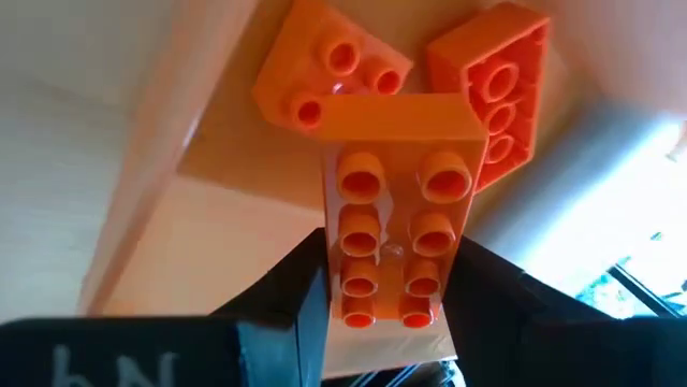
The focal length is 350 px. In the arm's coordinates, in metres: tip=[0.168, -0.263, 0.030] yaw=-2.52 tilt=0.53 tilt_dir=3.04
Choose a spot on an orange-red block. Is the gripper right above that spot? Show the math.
Orange-red block: at (394, 204)
Spot straight below the gripper: (374, 253)
Gap right in the image ≈ -0.006 m (measured in the arm's xy plane; from this camera angle, the point appears right of the landing spot)
Gap up in the image ≈ 0.035 m
Image right, in the arm's axes = (cos(yaw), sin(yaw)) = (cos(-2.52), sin(-2.52)) = (-0.813, -0.582)
Image up, in the arm's axes = (-sin(yaw), cos(yaw)) = (0.582, -0.813)
Move = gap right · image right + gap up · image up = -0.006 · (-0.813, -0.582) + 0.035 · (0.582, -0.813) = (0.025, -0.025) m
New position = tip + move = (0.168, -0.263) + (0.025, -0.025) = (0.193, -0.288) m
Distance to move = √(0.025² + (-0.025)²) = 0.035 m
Lined up (within 0.02 m)? 0.035 ≥ 0.02, so no
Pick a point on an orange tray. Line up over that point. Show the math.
Orange tray: at (204, 204)
Spot straight below the gripper: (374, 253)
Gap right in the image ≈ -0.046 m
Gap up in the image ≈ -0.002 m
Image right, in the arm's axes = (cos(yaw), sin(yaw)) = (cos(-2.52), sin(-2.52)) = (-0.813, -0.582)
Image up, in the arm's axes = (-sin(yaw), cos(yaw)) = (0.582, -0.813)
Move = gap right · image right + gap up · image up = -0.046 · (-0.813, -0.582) + (-0.002) · (0.582, -0.813) = (0.036, 0.028) m
New position = tip + move = (0.168, -0.263) + (0.036, 0.028) = (0.204, -0.235) m
Distance to move = √(0.036² + 0.028²) = 0.046 m
Lined up before moving (within 0.02 m)? 0.046 ≥ 0.02, so no
